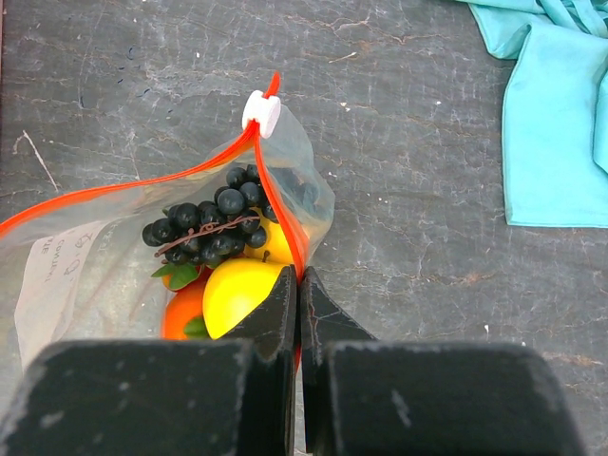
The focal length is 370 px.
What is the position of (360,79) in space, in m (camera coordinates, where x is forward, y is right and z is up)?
(0.409, 0.063, 0.166)

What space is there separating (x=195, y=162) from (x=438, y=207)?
0.27 meters

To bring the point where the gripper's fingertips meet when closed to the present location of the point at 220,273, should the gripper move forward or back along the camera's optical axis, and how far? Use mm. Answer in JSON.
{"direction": "forward", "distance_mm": 123}

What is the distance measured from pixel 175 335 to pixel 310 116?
25.6 centimetres

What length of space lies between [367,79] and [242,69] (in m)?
0.14

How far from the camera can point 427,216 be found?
407 mm

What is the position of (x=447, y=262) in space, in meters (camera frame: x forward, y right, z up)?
(0.406, 0.158, -0.037)

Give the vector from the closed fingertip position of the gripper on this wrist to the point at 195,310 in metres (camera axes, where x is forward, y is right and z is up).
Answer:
(0.136, -0.082, -0.046)

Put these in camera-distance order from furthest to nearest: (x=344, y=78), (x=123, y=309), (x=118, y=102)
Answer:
(x=344, y=78)
(x=118, y=102)
(x=123, y=309)

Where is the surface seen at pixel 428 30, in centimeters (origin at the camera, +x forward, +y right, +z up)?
(42.4, 14.4, 22.9)

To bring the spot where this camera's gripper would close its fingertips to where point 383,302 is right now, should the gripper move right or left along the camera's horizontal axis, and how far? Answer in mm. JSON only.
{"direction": "right", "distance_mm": 86}

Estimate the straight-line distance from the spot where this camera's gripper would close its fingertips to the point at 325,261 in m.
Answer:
0.24

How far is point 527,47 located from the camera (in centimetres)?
39.5

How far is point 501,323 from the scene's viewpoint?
40.9cm

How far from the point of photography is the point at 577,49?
1.371 ft

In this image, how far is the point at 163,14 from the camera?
38.6 cm

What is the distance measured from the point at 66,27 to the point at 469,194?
0.46 meters

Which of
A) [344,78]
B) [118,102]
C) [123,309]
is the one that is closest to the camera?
[123,309]

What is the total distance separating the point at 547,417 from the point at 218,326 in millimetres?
238

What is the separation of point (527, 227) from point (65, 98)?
0.52 meters

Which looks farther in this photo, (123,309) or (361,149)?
(361,149)

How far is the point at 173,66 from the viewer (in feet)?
1.26

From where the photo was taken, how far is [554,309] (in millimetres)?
419

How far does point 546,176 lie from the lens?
0.42m

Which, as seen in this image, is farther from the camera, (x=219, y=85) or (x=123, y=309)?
(x=219, y=85)

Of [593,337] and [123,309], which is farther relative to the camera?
[593,337]

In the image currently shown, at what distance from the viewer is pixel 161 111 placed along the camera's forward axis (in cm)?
37.8
